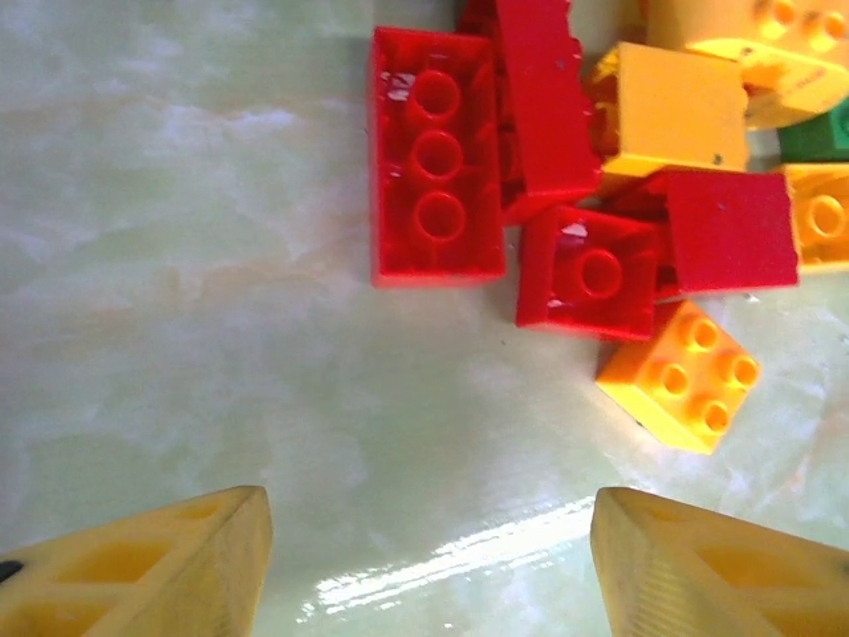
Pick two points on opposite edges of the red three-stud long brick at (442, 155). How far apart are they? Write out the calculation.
True size ≈ 3.1 cm
Edges: (375, 158), (497, 153)
Apparent size = √((497 − 375)² + (158 − 153)²) = 122 px
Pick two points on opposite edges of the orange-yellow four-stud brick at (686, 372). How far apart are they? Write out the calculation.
True size ≈ 3.6 cm
Edges: (640, 423), (725, 331)
Apparent size = √((725 − 640)² + (423 − 331)²) = 125 px
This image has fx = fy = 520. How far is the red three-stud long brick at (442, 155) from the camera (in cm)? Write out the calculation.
Depth = focal length × true size ÷ apparent size = 520 × 3.1 ÷ 122 = 13.2 cm
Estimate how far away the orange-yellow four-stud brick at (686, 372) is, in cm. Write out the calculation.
Depth = focal length × true size ÷ apparent size = 520 × 3.6 ÷ 125 = 15.0 cm
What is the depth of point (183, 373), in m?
0.134
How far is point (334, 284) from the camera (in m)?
0.145
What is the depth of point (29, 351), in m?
0.127
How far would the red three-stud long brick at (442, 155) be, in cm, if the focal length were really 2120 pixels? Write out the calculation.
Depth = focal length × true size ÷ apparent size = 2120 × 3.1 ÷ 122 = 53.9 cm
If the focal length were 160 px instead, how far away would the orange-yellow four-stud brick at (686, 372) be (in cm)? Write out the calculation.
Depth = focal length × true size ÷ apparent size = 160 × 3.6 ÷ 125 = 4.6 cm
